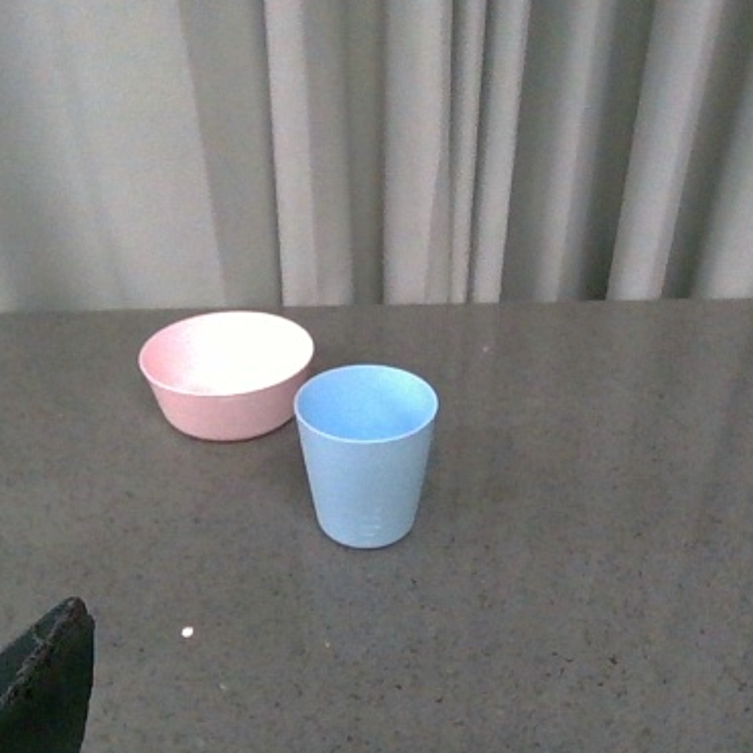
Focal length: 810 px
Looking at the image, how far left or right of the fingertips is the cup at (364, 417) (mm)? 5 left
Teleop check — nudging the hand 240 mm forward, would it still be short of the cup at (364, 417)? Write 1 for yes and 0 for no. 1
